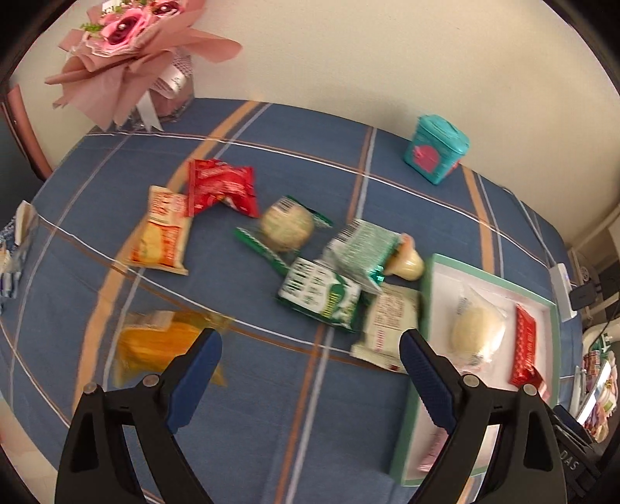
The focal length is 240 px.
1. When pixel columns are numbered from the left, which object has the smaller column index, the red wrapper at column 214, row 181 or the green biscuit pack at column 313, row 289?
The red wrapper
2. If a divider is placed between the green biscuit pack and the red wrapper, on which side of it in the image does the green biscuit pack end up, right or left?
Right
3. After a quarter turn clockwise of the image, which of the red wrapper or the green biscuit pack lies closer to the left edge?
The green biscuit pack
